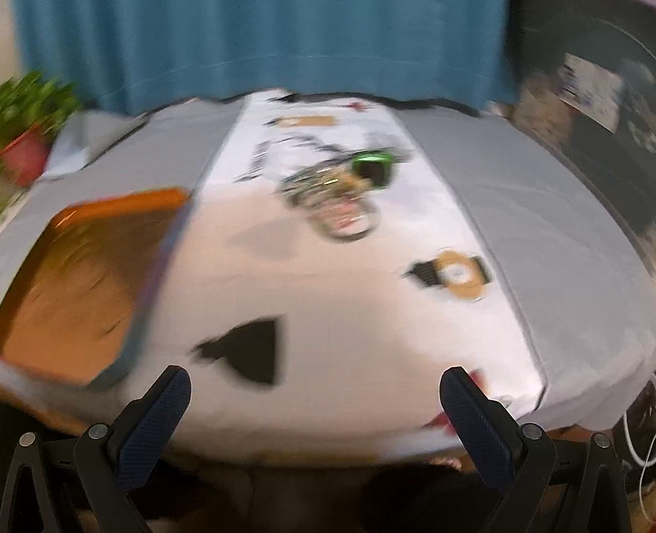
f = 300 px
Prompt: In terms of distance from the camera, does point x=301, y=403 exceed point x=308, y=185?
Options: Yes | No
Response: No

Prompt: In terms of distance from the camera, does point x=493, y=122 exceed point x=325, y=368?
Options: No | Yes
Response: Yes

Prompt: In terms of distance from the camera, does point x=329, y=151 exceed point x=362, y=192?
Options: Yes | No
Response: Yes

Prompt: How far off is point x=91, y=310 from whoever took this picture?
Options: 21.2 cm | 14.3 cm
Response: 21.2 cm

